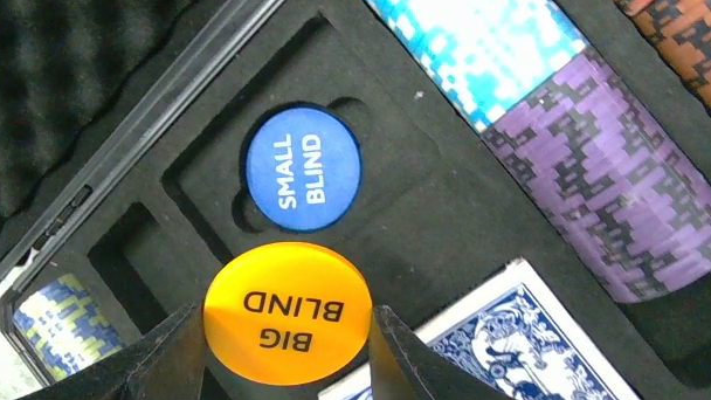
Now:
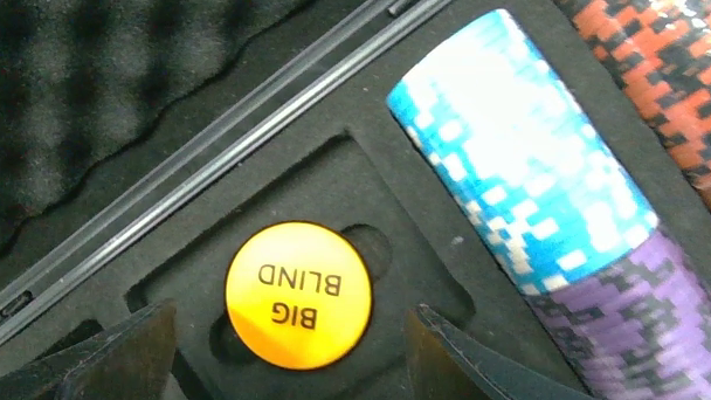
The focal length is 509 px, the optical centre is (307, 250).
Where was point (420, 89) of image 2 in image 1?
out of view
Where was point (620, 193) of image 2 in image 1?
[545, 24]
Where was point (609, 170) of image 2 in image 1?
[535, 5]
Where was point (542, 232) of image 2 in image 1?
[478, 69]
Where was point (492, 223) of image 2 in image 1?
[441, 71]
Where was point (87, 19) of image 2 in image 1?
out of view
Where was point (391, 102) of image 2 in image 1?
out of view
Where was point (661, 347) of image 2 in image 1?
[585, 155]
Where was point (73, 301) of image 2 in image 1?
[122, 189]
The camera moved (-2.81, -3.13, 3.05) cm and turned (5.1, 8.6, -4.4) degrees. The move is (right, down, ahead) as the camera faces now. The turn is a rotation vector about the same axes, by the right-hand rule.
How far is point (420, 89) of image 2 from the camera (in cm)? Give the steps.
In image 1: out of view, so can't triangulate
Depth by eye ≈ 13.1 cm
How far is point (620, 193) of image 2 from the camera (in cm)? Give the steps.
In image 1: (545, 24)
Lens distortion: small
With the camera's turn undone = (545, 24) rotated by (-5.1, -8.6, 4.4) degrees = (465, 101)
Shift in x = 465 − 620 = -155 px
Pixels from centre = 465 − 307 = 158 px
Depth = (focal length × move right − pixels from centre × move ahead) ÷ shift = (509 × (-2.81) − 158 × 3.05) ÷ (-155) = (-1430.29 − 481.9) ÷ (-155) = -1912.19 ÷ (-155) = 12.3 cm
